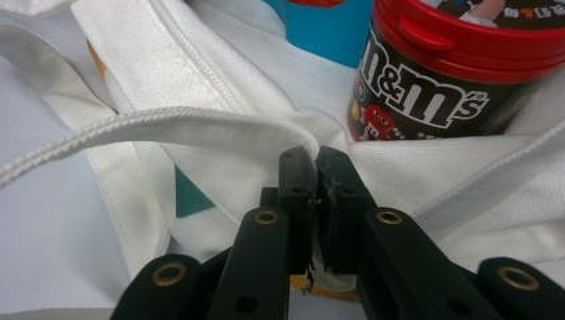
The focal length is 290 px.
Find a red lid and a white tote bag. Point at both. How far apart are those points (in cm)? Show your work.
Red lid: at (476, 52), depth ≈ 7.7 cm
White tote bag: at (220, 94), depth ≈ 9.4 cm
Gap across the image ≈ 7.2 cm
Depth gap = 9.4 − 7.7 = 1.7 cm
Distance = √(gap across the image² + depth gap²) = √(7.2² + 1.7²) = 7.4 cm
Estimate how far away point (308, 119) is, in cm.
10.5
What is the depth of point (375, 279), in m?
0.068
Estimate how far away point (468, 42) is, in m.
0.076
